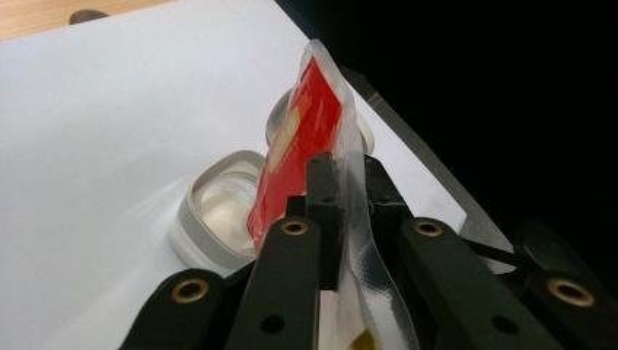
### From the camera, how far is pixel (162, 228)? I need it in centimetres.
28.6

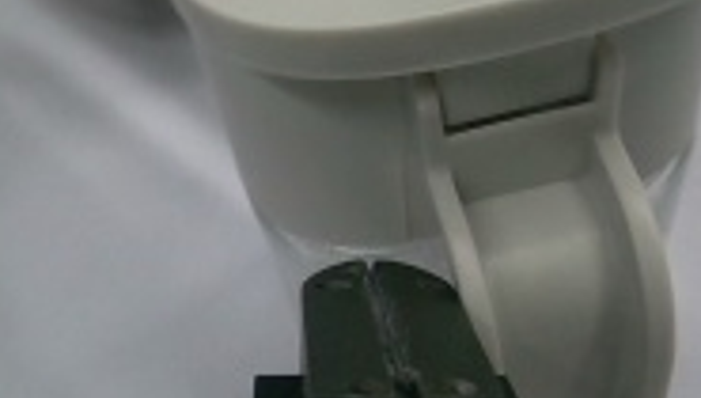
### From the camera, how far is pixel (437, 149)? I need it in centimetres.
10.2

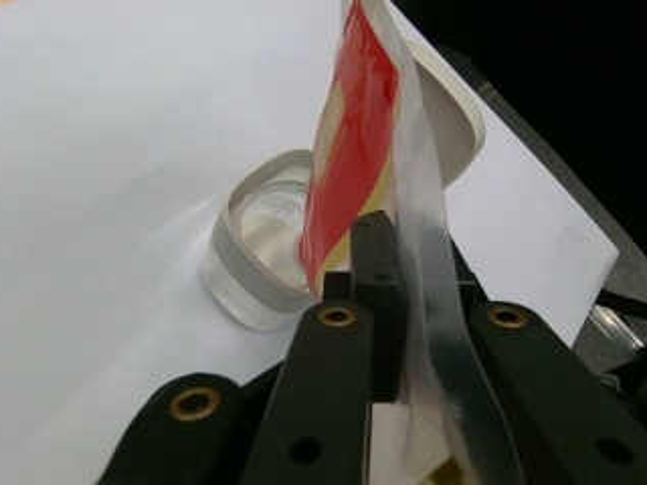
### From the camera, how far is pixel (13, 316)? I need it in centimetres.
25.6

